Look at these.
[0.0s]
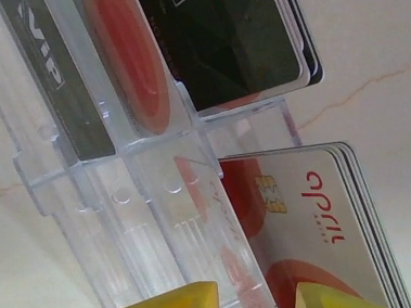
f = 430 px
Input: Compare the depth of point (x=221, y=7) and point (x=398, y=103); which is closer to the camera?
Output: point (x=221, y=7)
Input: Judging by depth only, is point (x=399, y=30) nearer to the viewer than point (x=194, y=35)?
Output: no
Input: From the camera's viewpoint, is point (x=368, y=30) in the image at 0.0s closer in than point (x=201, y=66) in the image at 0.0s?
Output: no
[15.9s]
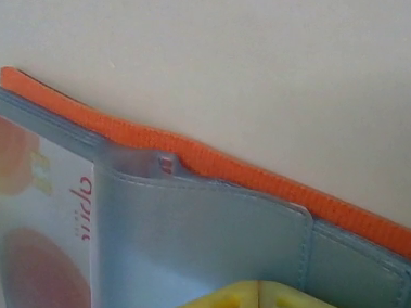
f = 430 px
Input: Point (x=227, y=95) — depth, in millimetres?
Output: 90
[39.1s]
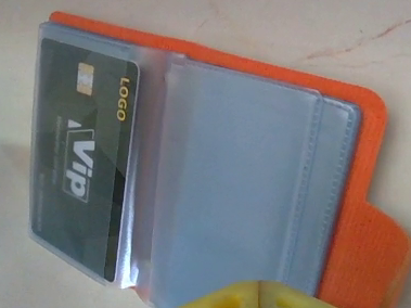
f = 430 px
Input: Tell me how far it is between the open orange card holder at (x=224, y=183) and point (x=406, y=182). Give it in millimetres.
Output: 55
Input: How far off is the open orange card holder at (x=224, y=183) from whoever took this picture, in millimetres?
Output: 137
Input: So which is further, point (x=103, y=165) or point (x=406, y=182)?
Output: point (x=103, y=165)
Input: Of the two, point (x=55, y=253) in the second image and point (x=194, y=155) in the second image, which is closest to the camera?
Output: point (x=194, y=155) in the second image
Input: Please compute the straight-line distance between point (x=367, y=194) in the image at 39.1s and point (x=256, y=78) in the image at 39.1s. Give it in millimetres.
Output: 47
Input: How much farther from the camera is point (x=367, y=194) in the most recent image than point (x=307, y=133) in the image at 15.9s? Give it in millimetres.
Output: 39
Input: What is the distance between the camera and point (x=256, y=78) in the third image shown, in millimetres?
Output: 127
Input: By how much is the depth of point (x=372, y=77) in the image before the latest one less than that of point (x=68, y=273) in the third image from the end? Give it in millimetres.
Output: 143
